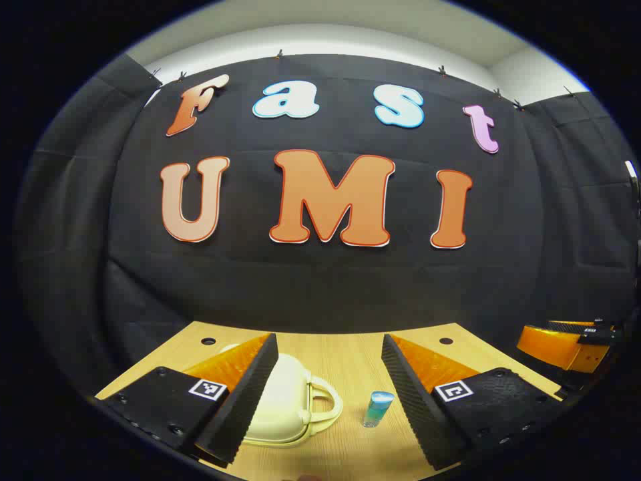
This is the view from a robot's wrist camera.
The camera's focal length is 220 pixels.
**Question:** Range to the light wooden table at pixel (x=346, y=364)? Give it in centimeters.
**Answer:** 62.3

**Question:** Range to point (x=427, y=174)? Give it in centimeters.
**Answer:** 66.9

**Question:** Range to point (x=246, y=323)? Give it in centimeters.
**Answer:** 74.4

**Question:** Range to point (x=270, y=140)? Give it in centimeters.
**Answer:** 63.8

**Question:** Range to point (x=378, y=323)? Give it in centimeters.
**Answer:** 74.3

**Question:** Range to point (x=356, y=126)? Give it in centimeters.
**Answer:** 64.1

